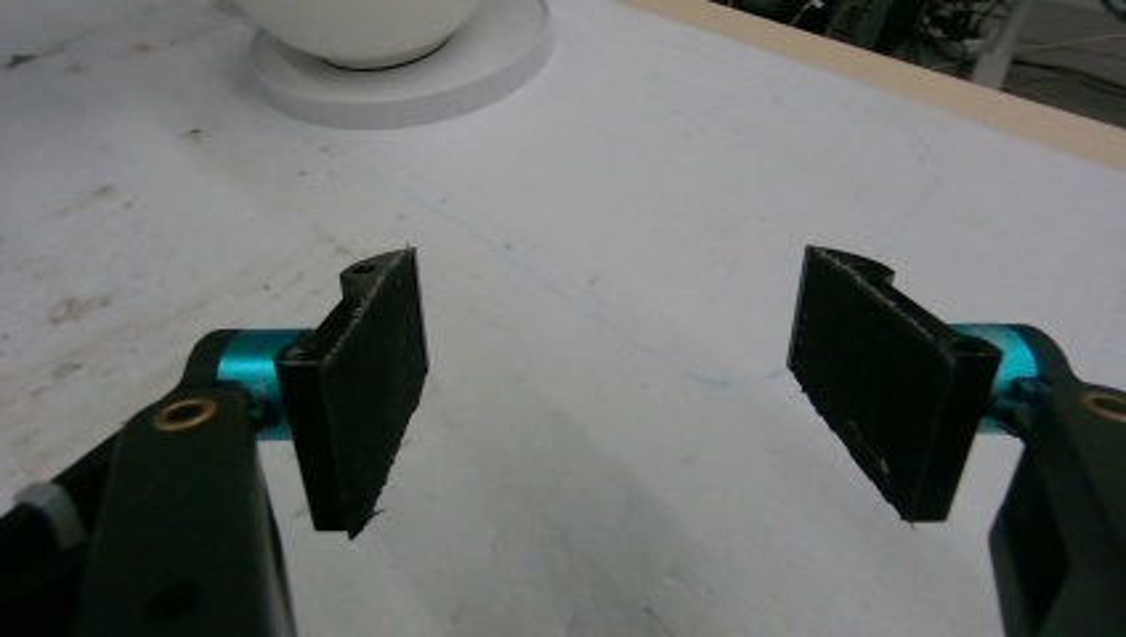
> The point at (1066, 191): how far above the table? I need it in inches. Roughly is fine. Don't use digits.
zero inches
